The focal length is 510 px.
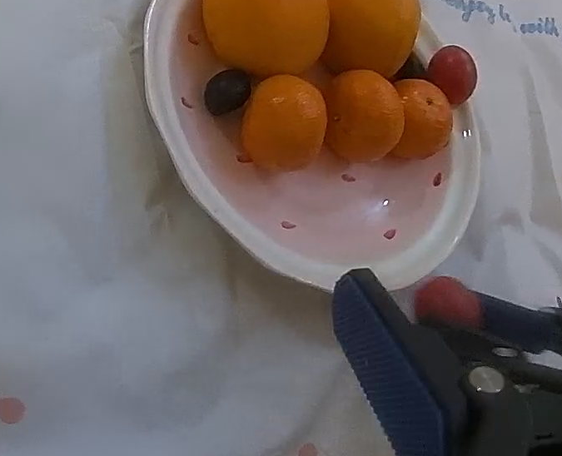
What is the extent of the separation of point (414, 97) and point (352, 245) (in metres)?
0.08

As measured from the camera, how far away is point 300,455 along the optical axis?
0.21 m

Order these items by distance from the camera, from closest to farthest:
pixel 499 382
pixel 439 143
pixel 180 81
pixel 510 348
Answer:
pixel 499 382 < pixel 510 348 < pixel 180 81 < pixel 439 143

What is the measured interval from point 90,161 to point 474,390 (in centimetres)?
16.3

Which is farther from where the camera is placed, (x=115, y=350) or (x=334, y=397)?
(x=334, y=397)

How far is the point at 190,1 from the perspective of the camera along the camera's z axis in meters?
0.22

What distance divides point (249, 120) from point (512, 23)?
0.28 m

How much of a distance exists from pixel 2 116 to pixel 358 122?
15.6 cm

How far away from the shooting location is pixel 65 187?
0.18 metres

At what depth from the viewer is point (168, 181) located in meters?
0.21

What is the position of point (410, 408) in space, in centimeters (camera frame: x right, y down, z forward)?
(2.5, 3.3, 8.7)

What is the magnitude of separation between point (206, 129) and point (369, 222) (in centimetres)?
9.6

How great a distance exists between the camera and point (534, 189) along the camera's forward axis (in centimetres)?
32.6

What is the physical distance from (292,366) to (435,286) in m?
0.07

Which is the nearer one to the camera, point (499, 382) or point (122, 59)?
point (499, 382)

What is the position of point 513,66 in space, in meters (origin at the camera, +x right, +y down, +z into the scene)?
(0.180, -0.107, 0.344)

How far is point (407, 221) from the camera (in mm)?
265

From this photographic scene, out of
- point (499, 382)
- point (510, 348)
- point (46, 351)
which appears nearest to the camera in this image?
point (499, 382)

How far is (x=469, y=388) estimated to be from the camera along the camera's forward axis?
0.272ft

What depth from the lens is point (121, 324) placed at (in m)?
0.19

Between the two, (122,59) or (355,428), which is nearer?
(122,59)

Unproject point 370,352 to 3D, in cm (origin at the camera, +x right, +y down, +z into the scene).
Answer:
(2.0, 2.6, 10.5)

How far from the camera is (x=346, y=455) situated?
0.22 meters
